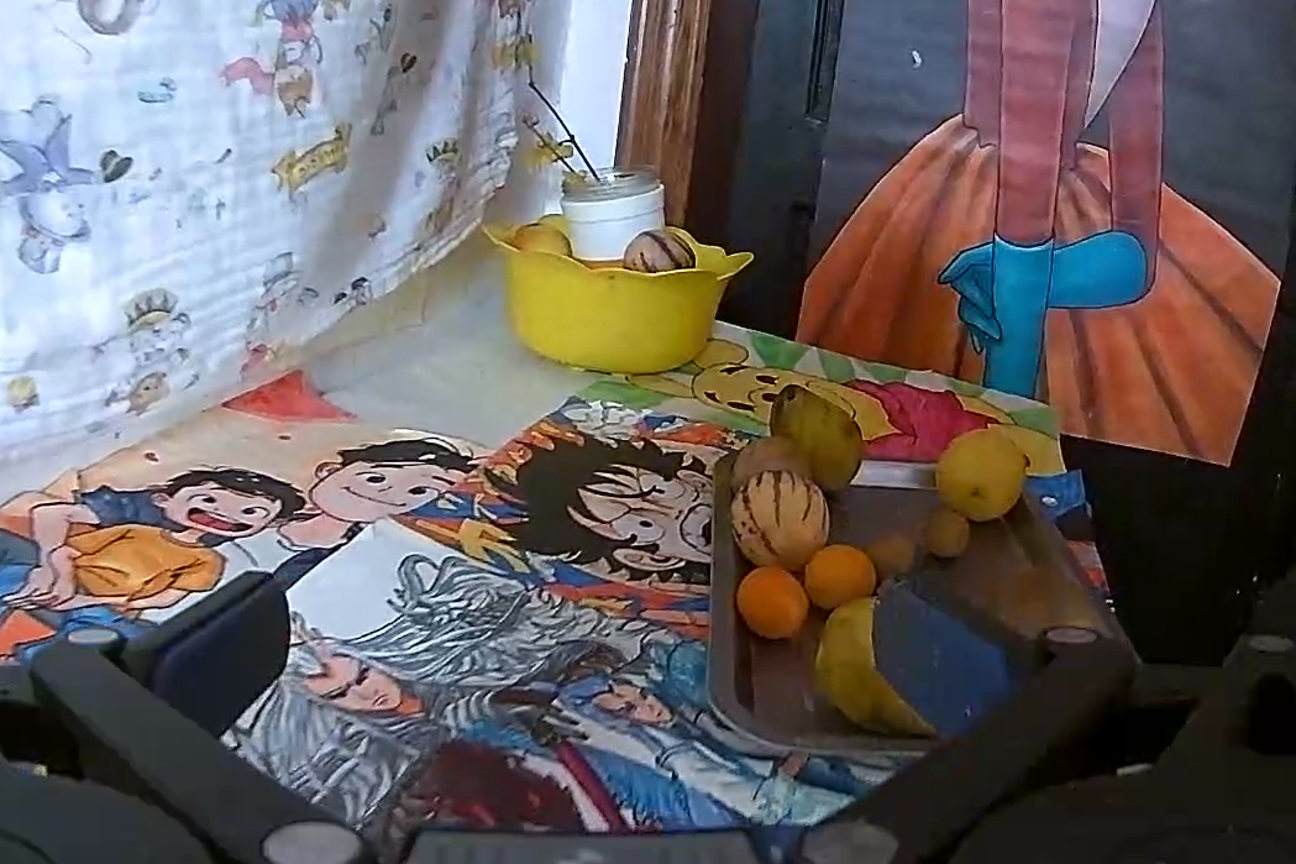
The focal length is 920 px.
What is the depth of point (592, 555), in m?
0.453
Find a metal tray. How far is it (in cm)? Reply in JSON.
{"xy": [1022, 580], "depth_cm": 43.8}
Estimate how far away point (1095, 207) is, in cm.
91.9
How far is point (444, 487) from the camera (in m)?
0.508
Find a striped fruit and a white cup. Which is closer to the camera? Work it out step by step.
Striped fruit: at (775, 513), depth ≈ 43.7 cm
White cup: at (610, 207), depth ≈ 69.3 cm
Compare the depths: 43.7 < 69.3
Closer: striped fruit
